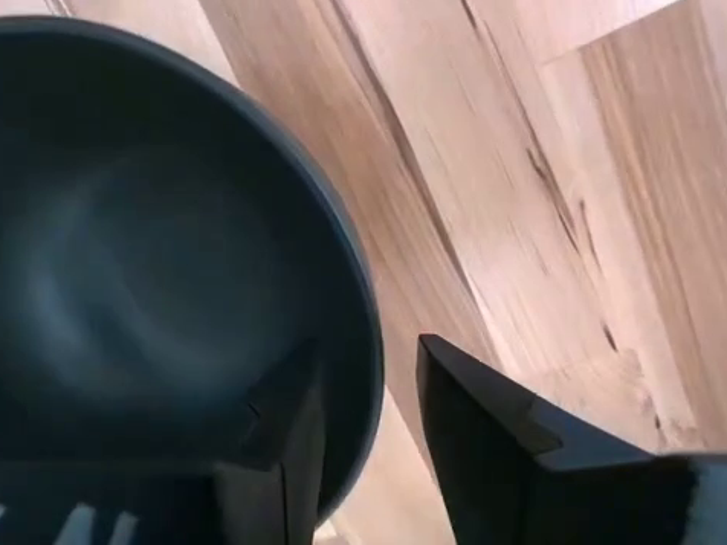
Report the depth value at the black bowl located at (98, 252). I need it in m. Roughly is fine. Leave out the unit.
0.16
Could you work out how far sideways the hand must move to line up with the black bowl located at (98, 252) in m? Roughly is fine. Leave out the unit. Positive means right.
-0.09
